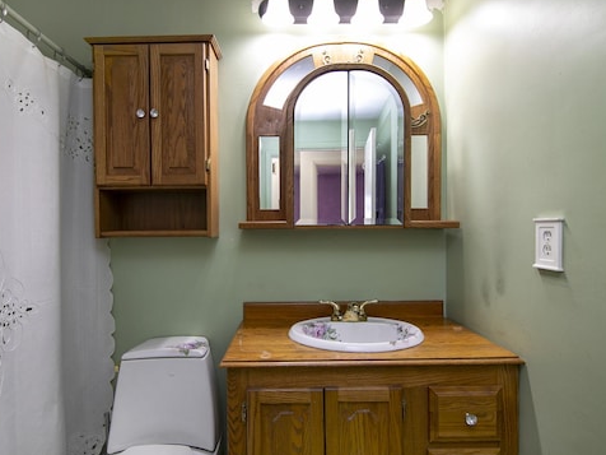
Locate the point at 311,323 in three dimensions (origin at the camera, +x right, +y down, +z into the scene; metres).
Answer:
(0.03, 0.40, 1.49)

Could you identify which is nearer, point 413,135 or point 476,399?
point 476,399

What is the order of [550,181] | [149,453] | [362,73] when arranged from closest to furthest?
[550,181] < [149,453] < [362,73]

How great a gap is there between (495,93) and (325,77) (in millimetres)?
645

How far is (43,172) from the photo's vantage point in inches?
46.2

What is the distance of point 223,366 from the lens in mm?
1059

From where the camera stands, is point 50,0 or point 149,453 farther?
point 50,0

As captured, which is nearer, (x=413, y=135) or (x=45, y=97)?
(x=45, y=97)

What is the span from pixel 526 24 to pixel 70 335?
1.95 metres

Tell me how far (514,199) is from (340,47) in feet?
3.11

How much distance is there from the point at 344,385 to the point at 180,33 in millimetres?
1590

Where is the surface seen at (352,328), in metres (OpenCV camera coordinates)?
(0.20, 0.42, 1.47)

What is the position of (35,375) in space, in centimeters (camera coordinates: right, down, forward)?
(-87, 48, 110)

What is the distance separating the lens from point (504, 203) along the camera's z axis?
120cm

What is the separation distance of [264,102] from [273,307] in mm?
901

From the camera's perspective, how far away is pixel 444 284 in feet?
5.37

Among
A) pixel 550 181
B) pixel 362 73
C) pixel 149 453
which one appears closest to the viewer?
pixel 550 181

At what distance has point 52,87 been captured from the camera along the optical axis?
1.25m

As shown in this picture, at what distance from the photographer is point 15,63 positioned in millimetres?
1079

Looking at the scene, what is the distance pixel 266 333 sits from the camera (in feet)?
4.64

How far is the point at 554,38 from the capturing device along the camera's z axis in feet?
3.19

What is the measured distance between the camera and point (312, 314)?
5.16 feet

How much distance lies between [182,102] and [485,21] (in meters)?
1.14
